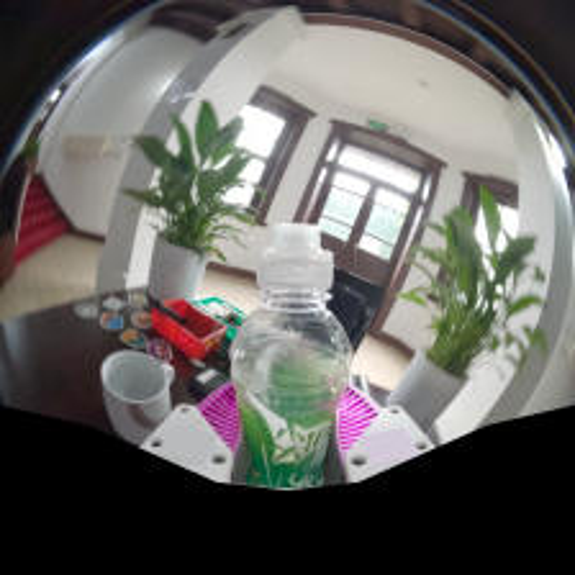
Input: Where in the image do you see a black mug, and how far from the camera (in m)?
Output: Not in view
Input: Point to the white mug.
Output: (137, 391)
